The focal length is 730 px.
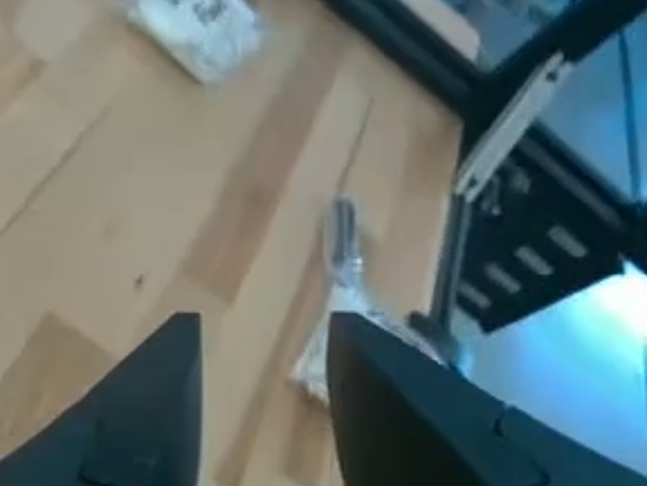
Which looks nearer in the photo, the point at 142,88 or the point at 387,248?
the point at 142,88

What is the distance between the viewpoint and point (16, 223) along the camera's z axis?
36.8 centimetres

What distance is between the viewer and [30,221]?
374mm

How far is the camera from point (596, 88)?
3.545 meters

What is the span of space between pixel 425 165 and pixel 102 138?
0.316 m

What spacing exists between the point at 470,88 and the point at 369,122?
153 mm

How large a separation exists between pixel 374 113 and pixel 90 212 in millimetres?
318

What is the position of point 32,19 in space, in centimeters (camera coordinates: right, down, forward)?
(-18.9, -14.6, 44.6)

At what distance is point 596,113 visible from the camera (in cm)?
339.9

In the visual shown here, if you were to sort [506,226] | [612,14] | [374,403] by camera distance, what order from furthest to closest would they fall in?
[506,226]
[612,14]
[374,403]

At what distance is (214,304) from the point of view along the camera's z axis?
0.429 metres

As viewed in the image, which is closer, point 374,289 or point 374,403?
point 374,403

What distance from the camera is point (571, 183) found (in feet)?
2.539

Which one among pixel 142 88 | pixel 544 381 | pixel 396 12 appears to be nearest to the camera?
pixel 142 88

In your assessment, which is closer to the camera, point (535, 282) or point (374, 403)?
point (374, 403)

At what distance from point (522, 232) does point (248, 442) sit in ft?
1.611

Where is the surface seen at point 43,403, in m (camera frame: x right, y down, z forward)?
(-0.133, 0.077, 0.333)

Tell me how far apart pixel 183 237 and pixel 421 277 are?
210mm

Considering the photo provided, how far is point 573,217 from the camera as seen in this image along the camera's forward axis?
2.571 ft

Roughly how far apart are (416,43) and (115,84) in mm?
361

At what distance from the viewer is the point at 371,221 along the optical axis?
568mm

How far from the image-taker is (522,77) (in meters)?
0.701

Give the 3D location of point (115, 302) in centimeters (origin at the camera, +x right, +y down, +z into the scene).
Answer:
(-11.3, 3.2, 38.5)
